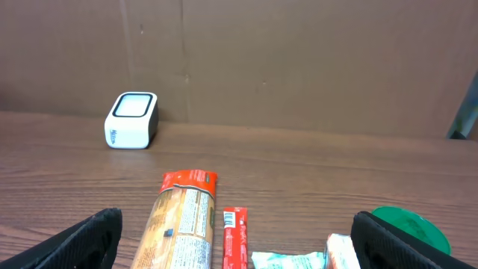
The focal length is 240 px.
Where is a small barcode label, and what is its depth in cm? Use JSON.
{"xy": [229, 215], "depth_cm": 33.8}
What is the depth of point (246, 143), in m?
0.550
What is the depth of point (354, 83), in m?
0.569
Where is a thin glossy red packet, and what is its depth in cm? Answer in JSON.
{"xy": [234, 257], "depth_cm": 27.3}
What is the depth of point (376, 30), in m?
0.517
